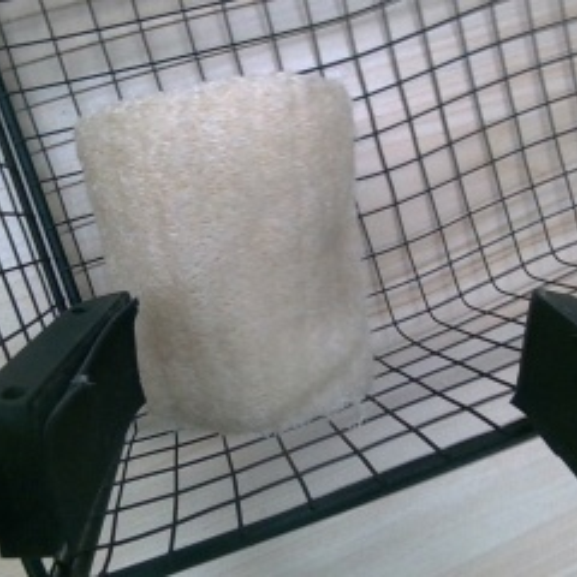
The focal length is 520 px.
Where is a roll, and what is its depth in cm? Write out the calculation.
Position in the image: (234, 246)
Endpoints: (204, 85), (282, 430)
Span in pixels = sqrt((282 - 204)^2 + (430 - 85)^2) = 354 px
Real span ≈ 7.3 cm
Distance from the camera = focal length * real span / span in pixels = 520 * 7.3 / 354 = 10.7 cm
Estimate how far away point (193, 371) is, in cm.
10.9
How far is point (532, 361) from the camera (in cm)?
9.2
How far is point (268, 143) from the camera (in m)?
0.10
